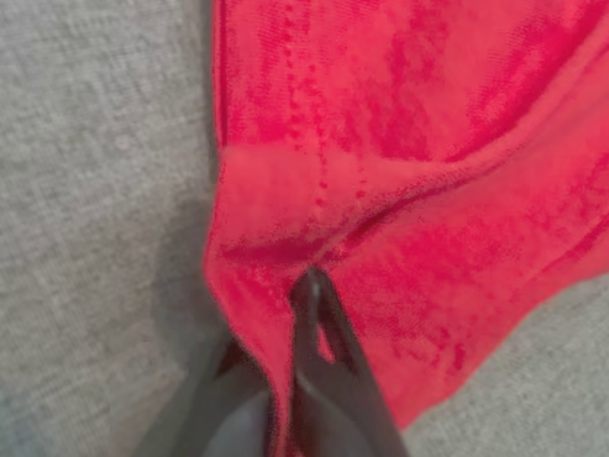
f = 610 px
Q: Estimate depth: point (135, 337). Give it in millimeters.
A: 71 mm.
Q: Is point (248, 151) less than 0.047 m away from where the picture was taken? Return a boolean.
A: False
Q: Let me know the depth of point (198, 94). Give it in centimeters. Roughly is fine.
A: 8 cm.
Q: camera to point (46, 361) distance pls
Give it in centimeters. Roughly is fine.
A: 7 cm.
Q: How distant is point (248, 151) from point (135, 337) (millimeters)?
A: 29 mm.
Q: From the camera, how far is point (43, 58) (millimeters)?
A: 70 mm.
